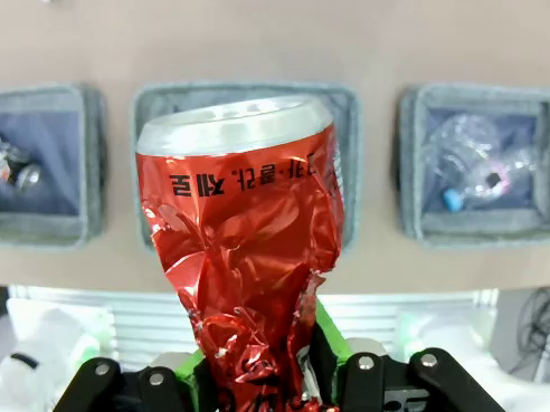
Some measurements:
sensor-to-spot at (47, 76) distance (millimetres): 531
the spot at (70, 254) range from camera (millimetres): 590
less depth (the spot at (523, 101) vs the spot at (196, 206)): spot at (196, 206)
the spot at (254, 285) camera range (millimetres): 114
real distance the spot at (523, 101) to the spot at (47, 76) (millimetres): 733
